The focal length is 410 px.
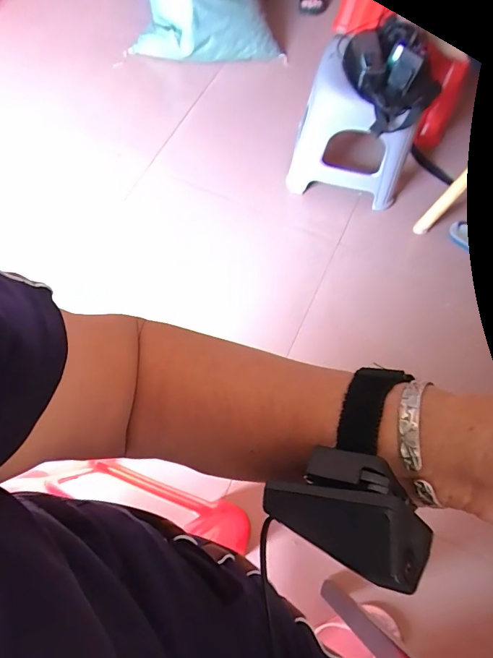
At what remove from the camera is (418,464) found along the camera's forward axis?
0.169m

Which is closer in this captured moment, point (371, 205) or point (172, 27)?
point (371, 205)

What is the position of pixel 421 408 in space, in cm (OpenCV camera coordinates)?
(7.4, 3.4, 17.4)

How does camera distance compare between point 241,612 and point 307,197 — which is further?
point 307,197

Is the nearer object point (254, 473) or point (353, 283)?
point (254, 473)

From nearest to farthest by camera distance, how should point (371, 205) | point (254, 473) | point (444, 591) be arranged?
point (254, 473)
point (444, 591)
point (371, 205)

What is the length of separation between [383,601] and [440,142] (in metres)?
1.232

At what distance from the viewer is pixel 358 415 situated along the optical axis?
0.615 feet

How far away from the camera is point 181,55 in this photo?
140.5cm

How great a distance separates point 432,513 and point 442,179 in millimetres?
874

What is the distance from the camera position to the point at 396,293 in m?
1.218

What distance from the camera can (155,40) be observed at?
135.2 centimetres

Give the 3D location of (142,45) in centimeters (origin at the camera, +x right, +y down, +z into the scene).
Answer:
(-36.5, -99.2, 142.7)

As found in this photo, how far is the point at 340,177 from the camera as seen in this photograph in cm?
110.2

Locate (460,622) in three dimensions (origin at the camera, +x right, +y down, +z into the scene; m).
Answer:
(0.433, 0.594, 0.827)

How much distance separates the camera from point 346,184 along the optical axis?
111.5cm

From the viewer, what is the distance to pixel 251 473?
0.742 feet

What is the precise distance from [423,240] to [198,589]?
3.675ft

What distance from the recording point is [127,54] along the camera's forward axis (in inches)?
51.63

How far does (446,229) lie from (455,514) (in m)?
0.731

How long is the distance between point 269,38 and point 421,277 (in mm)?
888

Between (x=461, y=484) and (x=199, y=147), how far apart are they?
1.385 metres

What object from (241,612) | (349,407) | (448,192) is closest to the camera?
(349,407)
